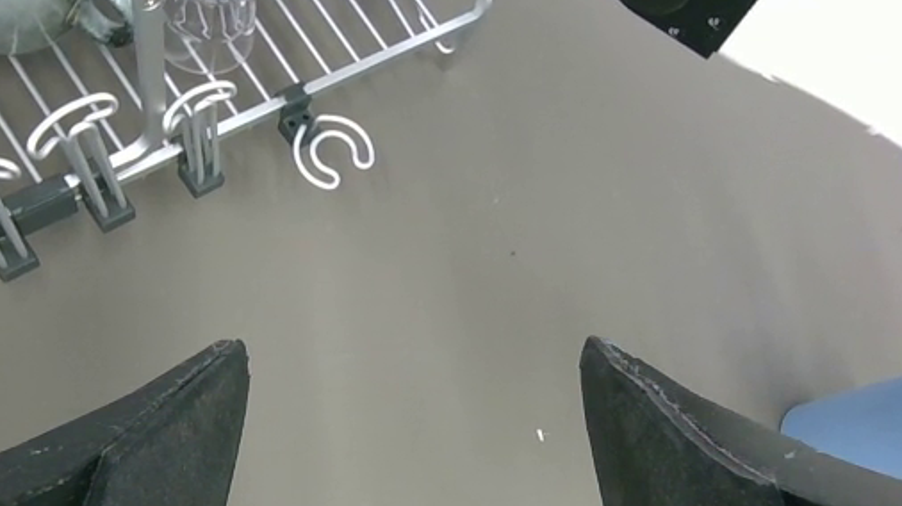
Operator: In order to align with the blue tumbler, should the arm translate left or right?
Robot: Aligning the TCP with the blue tumbler requires a shift to the right.
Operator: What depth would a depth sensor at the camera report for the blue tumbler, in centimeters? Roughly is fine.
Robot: The depth of the blue tumbler is 44 cm.
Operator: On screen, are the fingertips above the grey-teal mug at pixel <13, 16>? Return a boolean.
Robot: False.
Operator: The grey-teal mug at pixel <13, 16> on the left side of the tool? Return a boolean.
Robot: true
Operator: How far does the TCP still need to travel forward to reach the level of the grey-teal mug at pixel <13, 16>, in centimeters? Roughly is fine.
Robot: The gripper's remaining advance to be level with the grey-teal mug at pixel <13, 16> is 24 cm.
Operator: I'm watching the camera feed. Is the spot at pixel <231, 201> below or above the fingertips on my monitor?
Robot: The spot at pixel <231, 201> appears above the fingertips in the picture.
